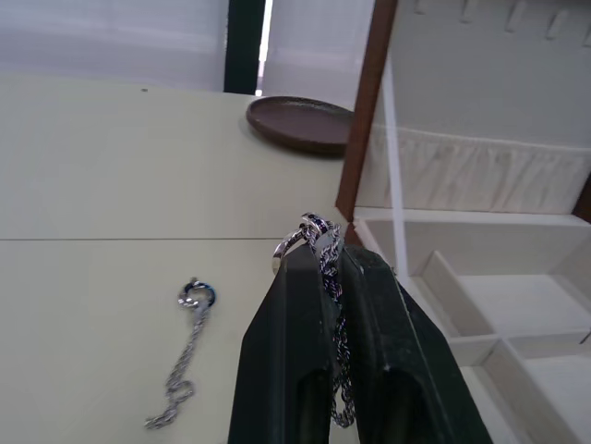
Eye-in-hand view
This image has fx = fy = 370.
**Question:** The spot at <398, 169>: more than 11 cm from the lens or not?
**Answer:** yes

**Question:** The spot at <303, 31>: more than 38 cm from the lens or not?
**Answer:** yes

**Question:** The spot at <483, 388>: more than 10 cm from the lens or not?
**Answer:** yes

